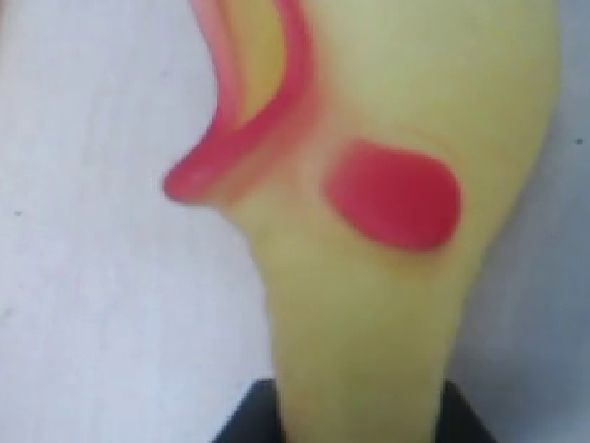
Comparing the point at x=582, y=221 with the point at x=253, y=86, the nearer to the camera is the point at x=253, y=86.
The z-distance from the camera to the point at x=525, y=206 is 12.2 centimeters.
The estimated distance from the point at x=452, y=415 to the point at x=333, y=425 is 1.8 centimeters.
In this image, the depth of the point at x=333, y=425 is roughly 9.4 centimeters.
The scene depth at the point at x=470, y=74 is 9.2 centimeters.
The distance from the camera to the point at x=452, y=415 comes out to 10.3 centimeters.
From the lens, the point at x=176, y=254 is about 13.9 centimeters away.
